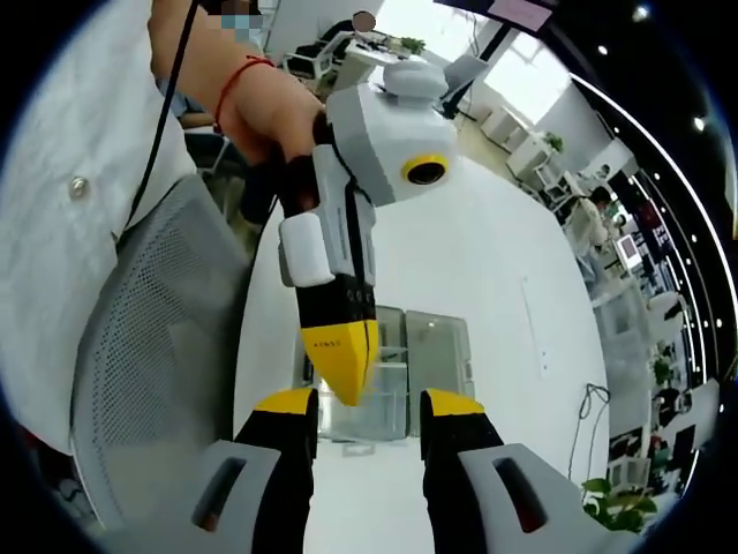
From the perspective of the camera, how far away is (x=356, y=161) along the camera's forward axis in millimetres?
115

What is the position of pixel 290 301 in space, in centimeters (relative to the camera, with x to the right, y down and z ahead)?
(-10.4, 2.5, 30.5)

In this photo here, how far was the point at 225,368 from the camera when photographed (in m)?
0.249

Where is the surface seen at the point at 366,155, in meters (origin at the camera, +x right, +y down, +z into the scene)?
(-0.002, -0.064, 0.111)

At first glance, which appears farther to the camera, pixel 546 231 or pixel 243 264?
pixel 546 231

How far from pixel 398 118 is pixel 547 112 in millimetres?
5829

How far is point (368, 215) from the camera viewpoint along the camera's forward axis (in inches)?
6.48

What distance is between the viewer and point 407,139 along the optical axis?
0.340ft

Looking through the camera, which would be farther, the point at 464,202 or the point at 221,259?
the point at 464,202

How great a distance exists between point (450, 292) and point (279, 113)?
1.254 ft

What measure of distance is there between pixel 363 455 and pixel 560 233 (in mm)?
1191

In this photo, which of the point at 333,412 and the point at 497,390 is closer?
the point at 333,412

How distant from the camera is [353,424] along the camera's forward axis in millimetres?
260

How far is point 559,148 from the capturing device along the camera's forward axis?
2.502m

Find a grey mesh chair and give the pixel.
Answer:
(163, 347)

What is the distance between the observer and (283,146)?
0.109m

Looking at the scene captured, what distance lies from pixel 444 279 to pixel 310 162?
0.362 metres

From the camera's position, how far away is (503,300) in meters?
0.466
